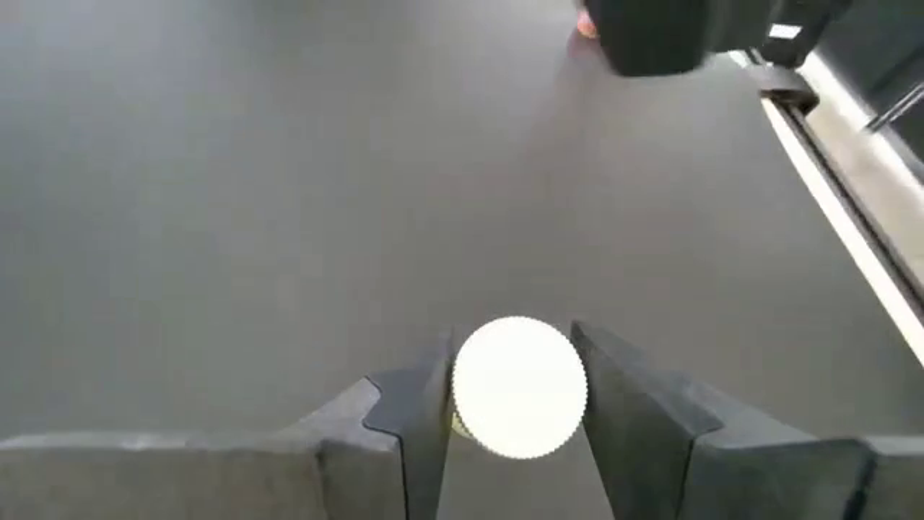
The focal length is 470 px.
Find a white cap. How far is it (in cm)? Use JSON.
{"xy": [517, 370], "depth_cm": 9.0}
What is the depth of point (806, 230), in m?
0.26
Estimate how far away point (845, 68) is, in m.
1.94
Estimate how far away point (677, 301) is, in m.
0.21
